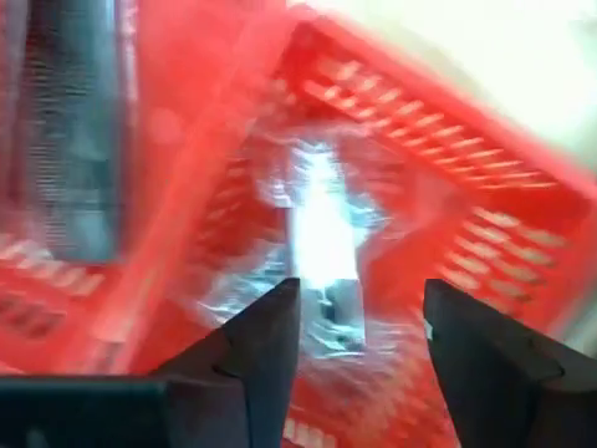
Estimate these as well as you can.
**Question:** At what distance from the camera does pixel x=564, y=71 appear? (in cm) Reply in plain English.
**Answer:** From the viewpoint of this photo, pixel x=564, y=71 is 15.7 cm away.

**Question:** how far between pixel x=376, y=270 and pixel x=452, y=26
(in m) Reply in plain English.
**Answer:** The segment joining pixel x=376, y=270 and pixel x=452, y=26 has a length of 0.100 m.

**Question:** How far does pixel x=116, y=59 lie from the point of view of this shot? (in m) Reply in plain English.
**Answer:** Relative to the camera, pixel x=116, y=59 sits at a depth of 0.143 m.

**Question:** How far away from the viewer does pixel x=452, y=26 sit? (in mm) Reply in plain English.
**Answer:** Pixel x=452, y=26 sits 151 mm from the camera.

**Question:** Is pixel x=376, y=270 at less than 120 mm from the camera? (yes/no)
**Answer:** no

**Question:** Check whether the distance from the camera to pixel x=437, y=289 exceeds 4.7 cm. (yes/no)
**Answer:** yes

